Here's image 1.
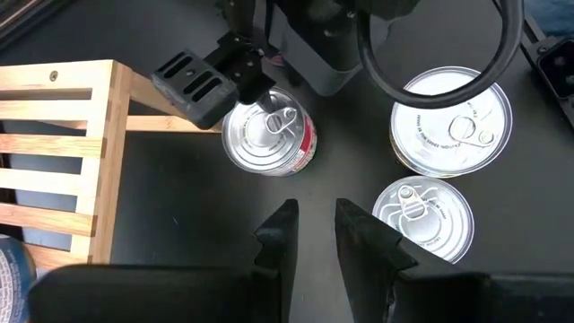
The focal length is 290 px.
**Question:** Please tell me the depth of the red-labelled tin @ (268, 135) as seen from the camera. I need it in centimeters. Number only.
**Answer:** 28.1

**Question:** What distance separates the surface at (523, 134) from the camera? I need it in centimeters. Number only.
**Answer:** 27.5

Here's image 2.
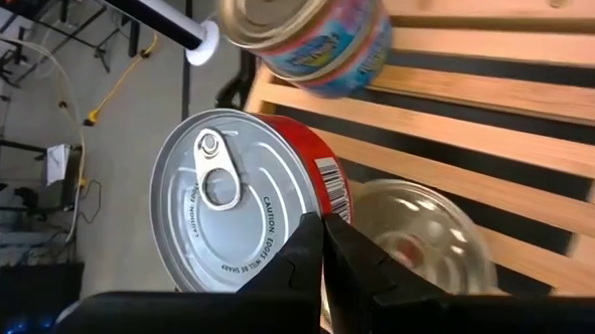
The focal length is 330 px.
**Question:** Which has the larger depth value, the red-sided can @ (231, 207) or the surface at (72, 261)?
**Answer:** surface at (72, 261)

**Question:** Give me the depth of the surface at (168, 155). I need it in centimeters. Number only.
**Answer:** 14.4

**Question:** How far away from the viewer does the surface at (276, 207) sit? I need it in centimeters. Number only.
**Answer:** 12.3

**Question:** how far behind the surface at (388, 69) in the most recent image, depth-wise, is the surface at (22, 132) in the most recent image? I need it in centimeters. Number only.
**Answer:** 305.1

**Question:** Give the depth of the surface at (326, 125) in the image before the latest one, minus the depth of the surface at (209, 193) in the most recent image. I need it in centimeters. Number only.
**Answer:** 19.2

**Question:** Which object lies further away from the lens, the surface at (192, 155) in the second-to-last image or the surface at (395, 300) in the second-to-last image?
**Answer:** surface at (192, 155) in the second-to-last image

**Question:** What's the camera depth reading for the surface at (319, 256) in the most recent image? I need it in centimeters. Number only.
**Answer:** 7.2

